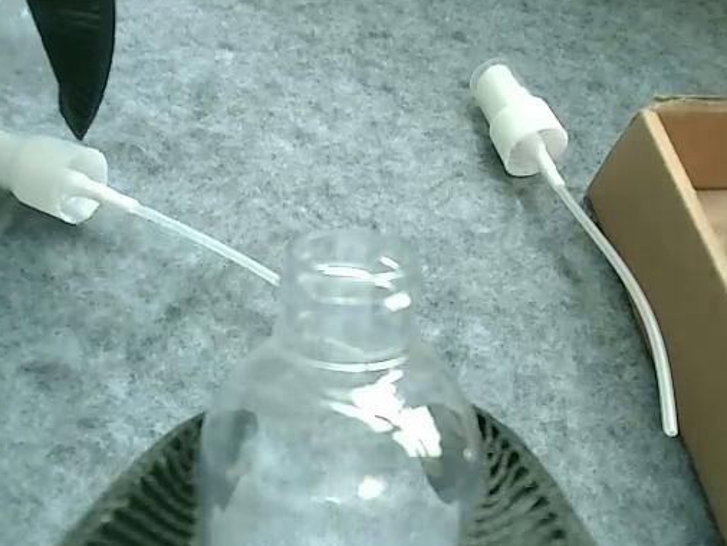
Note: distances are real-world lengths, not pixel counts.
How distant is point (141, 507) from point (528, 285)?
15.2 cm

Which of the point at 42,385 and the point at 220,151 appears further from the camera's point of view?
the point at 220,151

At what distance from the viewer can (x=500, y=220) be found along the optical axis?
225mm

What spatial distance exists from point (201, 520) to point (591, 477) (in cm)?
12.4

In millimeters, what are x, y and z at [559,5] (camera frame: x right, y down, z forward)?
(88, -120, 296)

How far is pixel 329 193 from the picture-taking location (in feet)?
0.720

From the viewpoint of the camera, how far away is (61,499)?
0.158 m

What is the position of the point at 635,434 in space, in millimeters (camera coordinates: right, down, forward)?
(80, 48, 191)

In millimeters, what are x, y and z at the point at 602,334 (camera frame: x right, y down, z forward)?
(76, 20, 207)

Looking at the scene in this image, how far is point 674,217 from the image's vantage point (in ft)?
0.622

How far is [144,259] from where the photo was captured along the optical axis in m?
0.195

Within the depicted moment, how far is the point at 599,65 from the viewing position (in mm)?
278

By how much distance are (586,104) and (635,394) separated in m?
0.124

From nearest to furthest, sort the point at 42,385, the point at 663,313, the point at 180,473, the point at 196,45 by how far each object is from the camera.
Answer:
1. the point at 180,473
2. the point at 42,385
3. the point at 663,313
4. the point at 196,45

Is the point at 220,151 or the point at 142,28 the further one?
the point at 142,28

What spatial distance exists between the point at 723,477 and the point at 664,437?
0.071ft

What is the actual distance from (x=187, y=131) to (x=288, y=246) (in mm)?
57

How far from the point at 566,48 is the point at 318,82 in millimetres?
112

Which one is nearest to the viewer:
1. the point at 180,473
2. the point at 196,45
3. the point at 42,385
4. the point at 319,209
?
the point at 180,473

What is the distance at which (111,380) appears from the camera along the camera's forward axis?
0.574ft

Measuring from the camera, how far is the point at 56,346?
17.7 centimetres

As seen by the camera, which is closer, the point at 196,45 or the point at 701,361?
the point at 701,361

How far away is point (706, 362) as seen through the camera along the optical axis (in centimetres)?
17.7
